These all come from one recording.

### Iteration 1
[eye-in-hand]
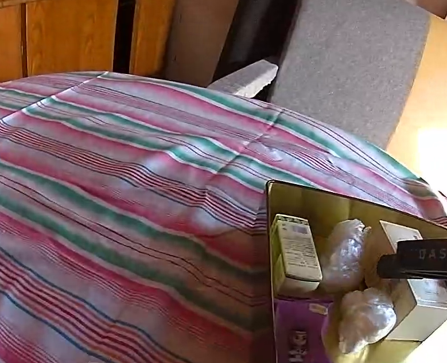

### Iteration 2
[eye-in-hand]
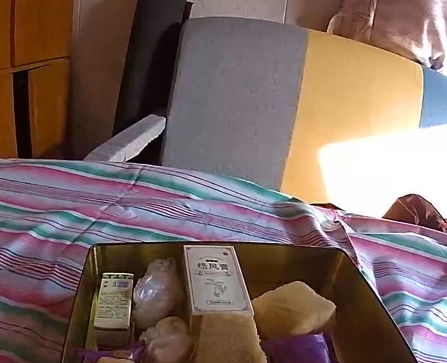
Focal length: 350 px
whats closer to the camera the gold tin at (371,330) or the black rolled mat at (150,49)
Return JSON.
{"value": "gold tin"}
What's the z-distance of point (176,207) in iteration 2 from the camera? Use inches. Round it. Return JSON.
{"value_in": 20}
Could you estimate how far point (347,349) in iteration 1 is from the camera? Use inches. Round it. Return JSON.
{"value_in": 9}
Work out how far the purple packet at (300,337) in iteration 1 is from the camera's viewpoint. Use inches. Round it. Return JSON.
{"value_in": 8}
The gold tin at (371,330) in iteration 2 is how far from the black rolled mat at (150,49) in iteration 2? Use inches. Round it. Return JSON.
{"value_in": 42}
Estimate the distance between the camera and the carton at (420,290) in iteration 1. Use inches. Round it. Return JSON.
{"value_in": 9}
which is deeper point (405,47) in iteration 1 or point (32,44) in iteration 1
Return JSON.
{"value": "point (405,47) in iteration 1"}
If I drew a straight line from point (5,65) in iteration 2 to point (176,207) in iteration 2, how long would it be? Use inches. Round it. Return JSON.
{"value_in": 33}
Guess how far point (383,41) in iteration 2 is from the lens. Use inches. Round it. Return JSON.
{"value_in": 41}
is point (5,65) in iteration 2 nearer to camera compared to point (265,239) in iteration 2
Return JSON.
{"value": false}
